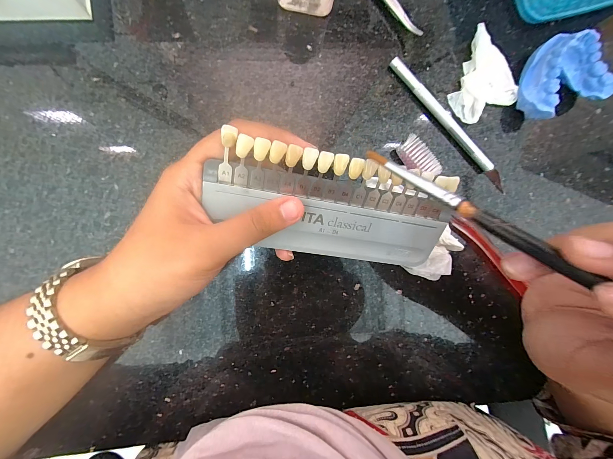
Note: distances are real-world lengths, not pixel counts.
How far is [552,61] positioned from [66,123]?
35.6 cm

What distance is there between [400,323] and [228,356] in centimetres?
13.7

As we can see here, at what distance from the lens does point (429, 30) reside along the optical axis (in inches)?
8.34

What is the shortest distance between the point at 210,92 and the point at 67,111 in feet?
0.323

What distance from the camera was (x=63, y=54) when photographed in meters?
0.185

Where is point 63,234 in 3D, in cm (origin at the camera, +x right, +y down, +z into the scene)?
(-17.2, 0.3, 18.9)

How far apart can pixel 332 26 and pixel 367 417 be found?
278mm

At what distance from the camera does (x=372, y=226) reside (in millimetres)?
166

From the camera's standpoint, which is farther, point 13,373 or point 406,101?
point 406,101

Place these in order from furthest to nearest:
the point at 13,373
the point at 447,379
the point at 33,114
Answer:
the point at 447,379 > the point at 33,114 > the point at 13,373

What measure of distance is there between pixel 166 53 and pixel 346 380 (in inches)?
11.07

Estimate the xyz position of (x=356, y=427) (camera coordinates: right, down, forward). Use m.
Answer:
(0.029, 0.113, 0.152)

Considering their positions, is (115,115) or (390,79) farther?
(390,79)

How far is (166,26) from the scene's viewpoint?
193 millimetres

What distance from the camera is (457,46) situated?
21.6 centimetres

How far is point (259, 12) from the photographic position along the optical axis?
199 millimetres

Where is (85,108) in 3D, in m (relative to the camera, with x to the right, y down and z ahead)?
(-0.155, -0.085, 0.187)

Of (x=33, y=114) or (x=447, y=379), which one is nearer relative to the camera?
(x=33, y=114)

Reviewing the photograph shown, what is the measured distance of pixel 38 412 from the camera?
0.154 metres

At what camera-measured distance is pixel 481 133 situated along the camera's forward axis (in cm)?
21.9

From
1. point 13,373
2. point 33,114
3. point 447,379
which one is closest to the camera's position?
point 13,373

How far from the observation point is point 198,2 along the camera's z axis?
195 millimetres

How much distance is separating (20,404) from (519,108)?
0.386m
